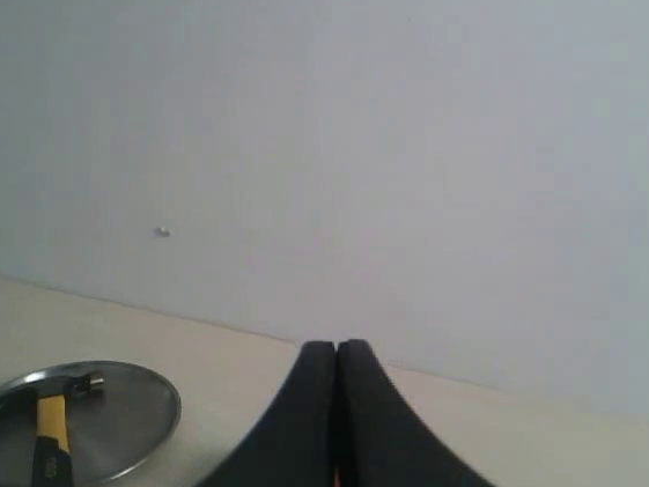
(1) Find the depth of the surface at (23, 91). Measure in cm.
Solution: approx. 74.2 cm
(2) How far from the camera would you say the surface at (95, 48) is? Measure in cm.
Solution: approx. 68.7 cm
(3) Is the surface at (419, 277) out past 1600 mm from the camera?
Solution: no
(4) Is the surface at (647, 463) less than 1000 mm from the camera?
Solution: yes
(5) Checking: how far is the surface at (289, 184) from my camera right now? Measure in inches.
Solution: approx. 26.5 in
